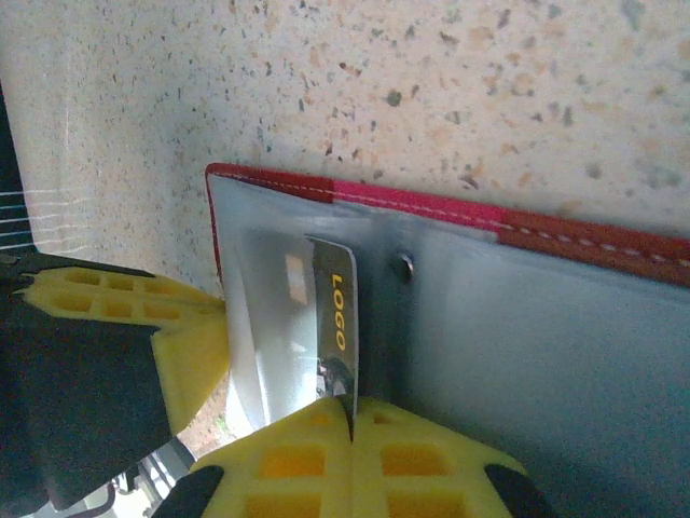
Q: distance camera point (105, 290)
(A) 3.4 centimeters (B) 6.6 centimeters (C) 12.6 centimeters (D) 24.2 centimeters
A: C
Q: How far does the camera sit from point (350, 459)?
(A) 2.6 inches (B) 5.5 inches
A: A
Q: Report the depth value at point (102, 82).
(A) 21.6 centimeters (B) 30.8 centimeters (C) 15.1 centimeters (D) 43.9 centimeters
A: A
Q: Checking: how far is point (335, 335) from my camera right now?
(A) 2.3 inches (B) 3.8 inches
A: B
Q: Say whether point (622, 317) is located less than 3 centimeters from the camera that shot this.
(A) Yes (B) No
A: B
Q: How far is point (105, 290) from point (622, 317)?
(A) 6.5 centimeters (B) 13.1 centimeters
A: B
